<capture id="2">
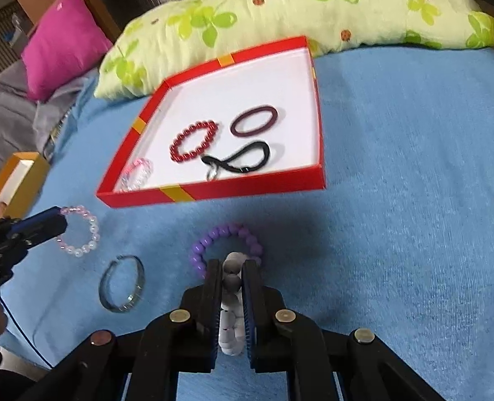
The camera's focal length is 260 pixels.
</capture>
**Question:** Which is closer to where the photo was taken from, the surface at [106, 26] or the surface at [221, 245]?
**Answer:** surface at [221, 245]

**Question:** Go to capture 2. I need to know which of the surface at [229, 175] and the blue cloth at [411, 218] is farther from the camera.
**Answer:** surface at [229, 175]

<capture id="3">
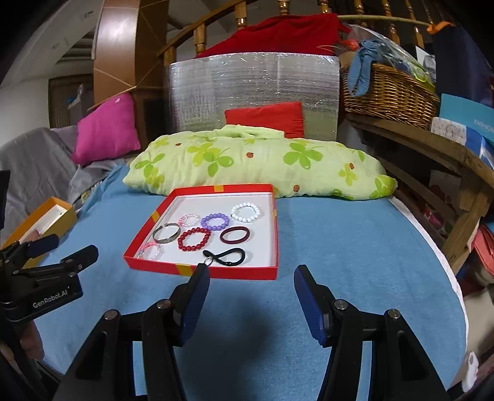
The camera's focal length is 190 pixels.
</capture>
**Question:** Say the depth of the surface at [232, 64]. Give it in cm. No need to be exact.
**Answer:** 78

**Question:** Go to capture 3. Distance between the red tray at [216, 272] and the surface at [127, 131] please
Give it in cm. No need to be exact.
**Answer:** 84

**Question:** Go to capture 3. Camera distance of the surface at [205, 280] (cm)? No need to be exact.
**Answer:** 11

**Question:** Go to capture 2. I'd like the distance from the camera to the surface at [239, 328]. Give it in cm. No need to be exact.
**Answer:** 11

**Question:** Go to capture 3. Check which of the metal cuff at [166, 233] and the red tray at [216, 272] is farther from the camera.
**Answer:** metal cuff

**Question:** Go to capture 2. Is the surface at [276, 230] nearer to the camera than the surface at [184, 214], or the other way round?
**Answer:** surface at [276, 230]

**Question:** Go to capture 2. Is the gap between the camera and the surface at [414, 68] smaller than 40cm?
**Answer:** yes

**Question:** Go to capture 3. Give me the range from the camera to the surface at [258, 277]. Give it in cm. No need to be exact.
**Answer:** 27

